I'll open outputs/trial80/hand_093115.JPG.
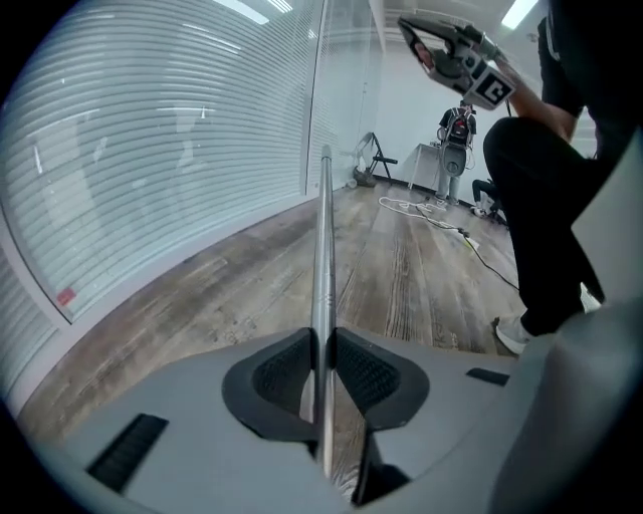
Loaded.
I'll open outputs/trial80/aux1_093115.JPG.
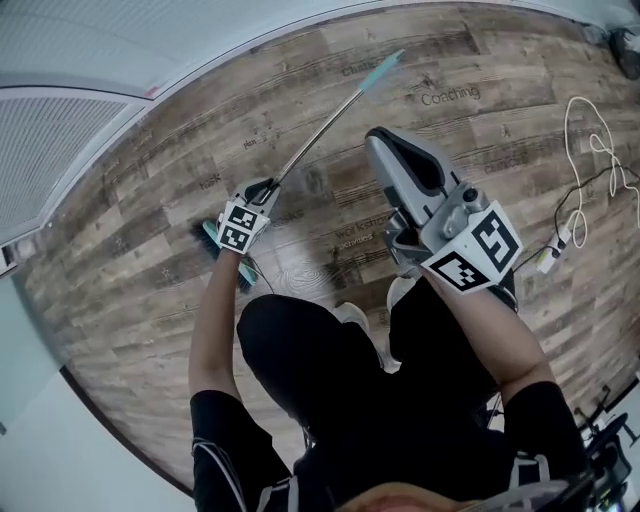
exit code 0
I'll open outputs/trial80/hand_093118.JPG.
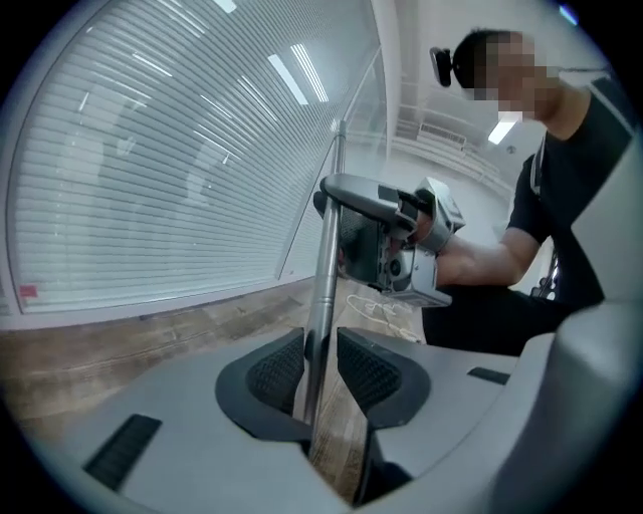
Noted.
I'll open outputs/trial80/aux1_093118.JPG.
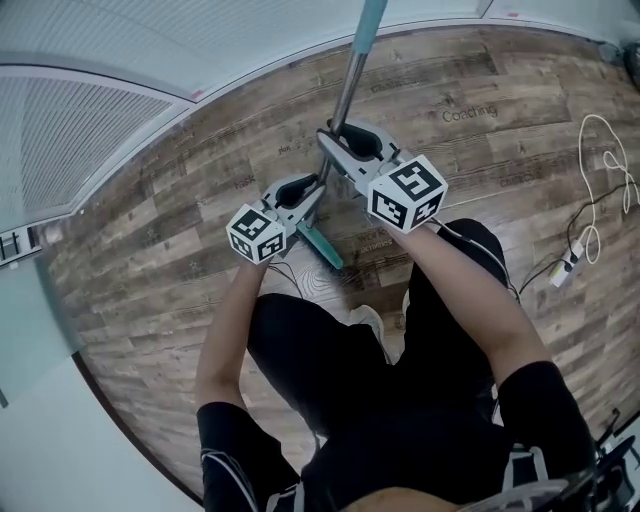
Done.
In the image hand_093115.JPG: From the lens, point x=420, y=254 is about 47.7cm away.
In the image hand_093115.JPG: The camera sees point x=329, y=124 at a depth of 80.9cm.
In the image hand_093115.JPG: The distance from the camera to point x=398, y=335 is 23.3cm.
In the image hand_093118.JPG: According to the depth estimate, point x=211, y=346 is 31.9cm from the camera.
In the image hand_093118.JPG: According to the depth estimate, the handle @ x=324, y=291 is 12.4cm from the camera.
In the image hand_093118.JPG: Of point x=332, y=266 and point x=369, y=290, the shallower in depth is point x=332, y=266.
